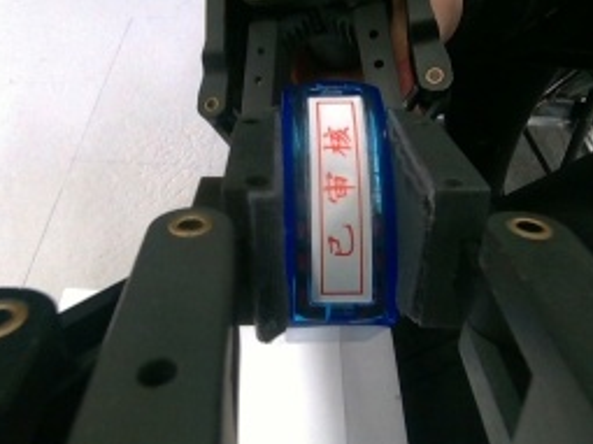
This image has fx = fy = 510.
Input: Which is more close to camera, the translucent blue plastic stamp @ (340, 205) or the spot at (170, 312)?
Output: The spot at (170, 312)
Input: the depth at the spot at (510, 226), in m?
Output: Approx. 0.079 m
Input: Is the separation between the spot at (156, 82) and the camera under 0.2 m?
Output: No
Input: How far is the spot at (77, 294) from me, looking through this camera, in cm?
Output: Approx. 27.3 cm
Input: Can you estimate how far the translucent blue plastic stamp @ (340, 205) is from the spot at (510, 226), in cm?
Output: Approx. 2.8 cm
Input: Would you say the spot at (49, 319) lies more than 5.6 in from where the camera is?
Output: No
